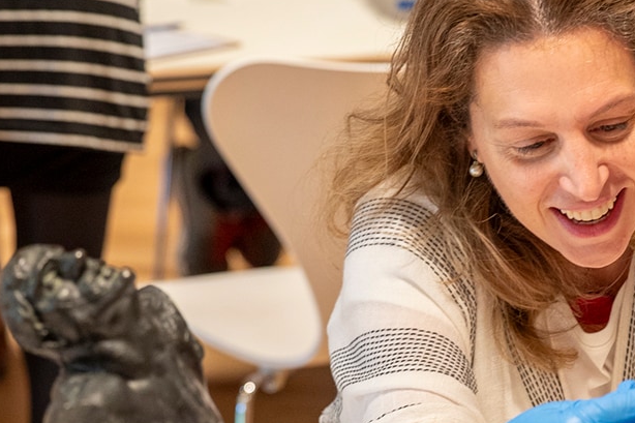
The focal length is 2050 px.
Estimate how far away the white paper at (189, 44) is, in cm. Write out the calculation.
Opposite edges: (144, 49), (235, 40)
Actual size ≈ 13.4 cm
Size in pixels = √((235 - 144)² + (49 - 40)²) = 91 px
Distance from the camera = focal length × actual size / size in pixels = 2050 × 13.4 / 91 = 301.9 cm
